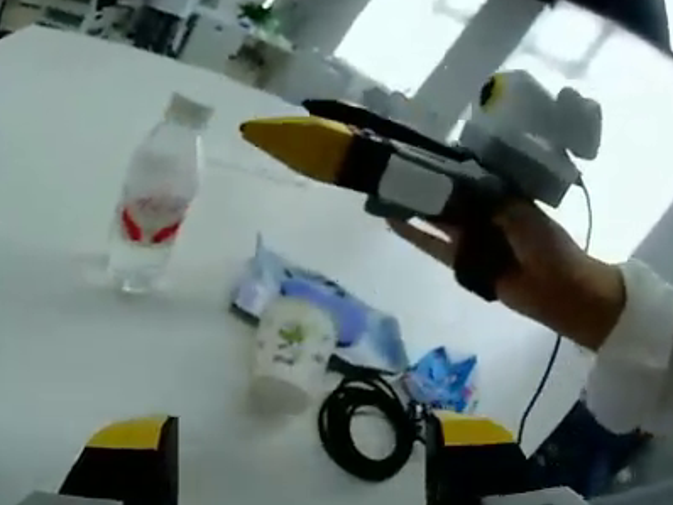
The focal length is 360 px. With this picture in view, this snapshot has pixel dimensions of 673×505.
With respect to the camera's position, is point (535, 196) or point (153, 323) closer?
point (535, 196)

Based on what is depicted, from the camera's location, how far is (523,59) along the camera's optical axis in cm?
236.3

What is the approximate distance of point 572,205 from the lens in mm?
2086

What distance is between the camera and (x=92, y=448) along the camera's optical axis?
0.224 ft

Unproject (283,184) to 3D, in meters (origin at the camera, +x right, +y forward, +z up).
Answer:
(-0.090, 0.609, 0.117)

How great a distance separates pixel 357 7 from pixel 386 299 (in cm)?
469.0

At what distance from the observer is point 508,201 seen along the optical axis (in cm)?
19.0

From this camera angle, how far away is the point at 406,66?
10.785ft

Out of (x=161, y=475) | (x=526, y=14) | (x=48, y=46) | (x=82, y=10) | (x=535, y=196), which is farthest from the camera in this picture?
(x=526, y=14)

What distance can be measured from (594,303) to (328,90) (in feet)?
7.45

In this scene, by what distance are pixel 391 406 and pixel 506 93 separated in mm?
308

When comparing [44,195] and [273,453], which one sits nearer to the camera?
[273,453]

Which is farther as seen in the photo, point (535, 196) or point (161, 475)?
point (535, 196)

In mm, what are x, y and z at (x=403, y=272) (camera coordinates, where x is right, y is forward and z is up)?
(120, 634, -35)

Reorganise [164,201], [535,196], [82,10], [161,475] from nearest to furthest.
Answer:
[161,475], [535,196], [164,201], [82,10]

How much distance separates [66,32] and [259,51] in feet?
11.13

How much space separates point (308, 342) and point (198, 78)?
83.4cm

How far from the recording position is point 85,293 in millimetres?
243

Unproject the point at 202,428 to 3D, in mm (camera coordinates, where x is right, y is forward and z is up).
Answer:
(-96, 228, -130)

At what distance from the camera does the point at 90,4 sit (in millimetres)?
1494

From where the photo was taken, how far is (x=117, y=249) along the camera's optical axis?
0.24 meters

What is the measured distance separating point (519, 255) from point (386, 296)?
0.35m

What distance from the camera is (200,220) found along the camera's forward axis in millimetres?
406
